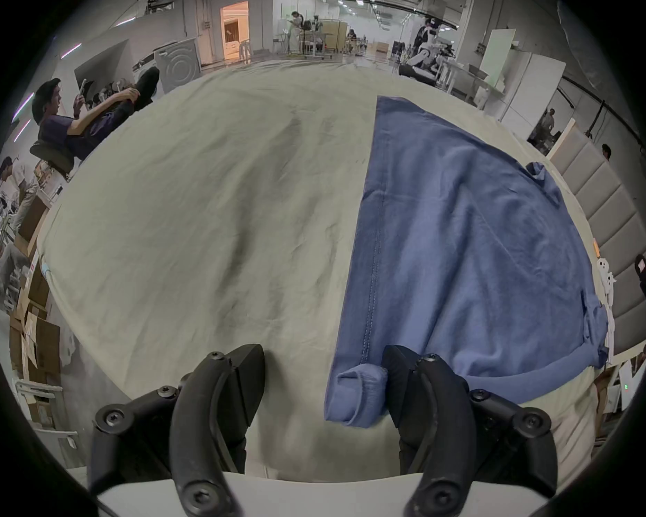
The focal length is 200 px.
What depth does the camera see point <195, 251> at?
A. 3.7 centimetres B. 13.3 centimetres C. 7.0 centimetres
B.

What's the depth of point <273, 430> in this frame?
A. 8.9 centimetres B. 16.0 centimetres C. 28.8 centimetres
A.

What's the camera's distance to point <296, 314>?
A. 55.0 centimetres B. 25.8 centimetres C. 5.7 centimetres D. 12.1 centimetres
D.

